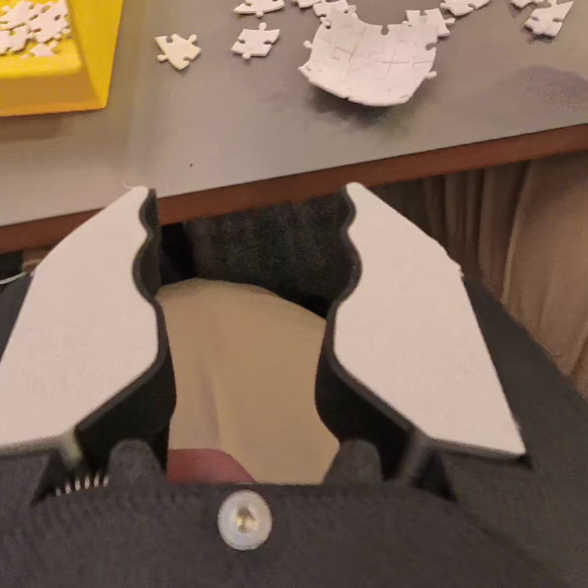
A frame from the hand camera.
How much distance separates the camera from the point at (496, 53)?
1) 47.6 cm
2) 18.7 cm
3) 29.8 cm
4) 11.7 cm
3
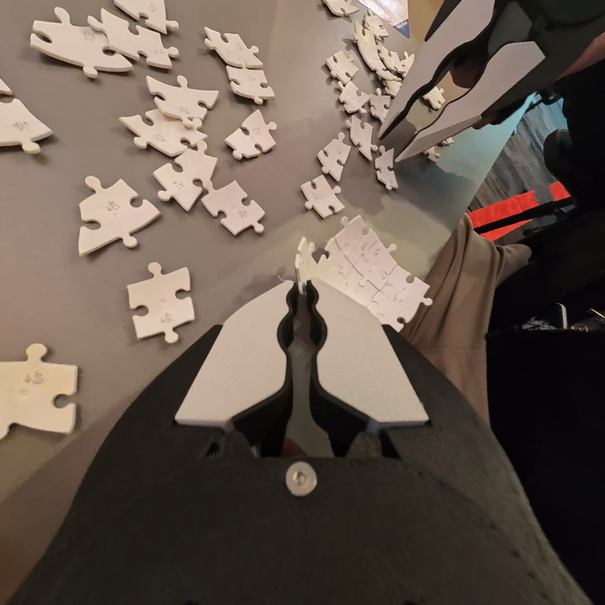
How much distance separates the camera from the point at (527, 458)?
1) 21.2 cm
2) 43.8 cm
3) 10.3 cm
1
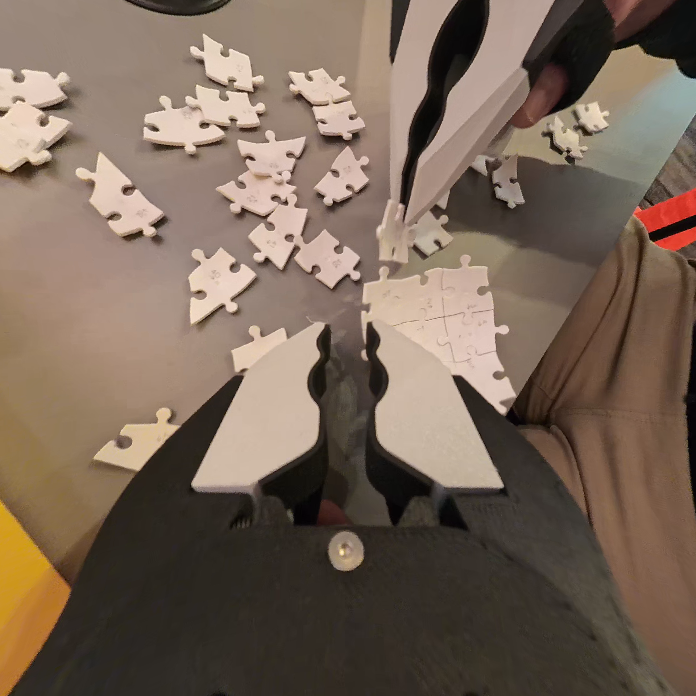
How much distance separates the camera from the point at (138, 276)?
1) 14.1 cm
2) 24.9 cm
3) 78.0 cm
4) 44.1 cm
1
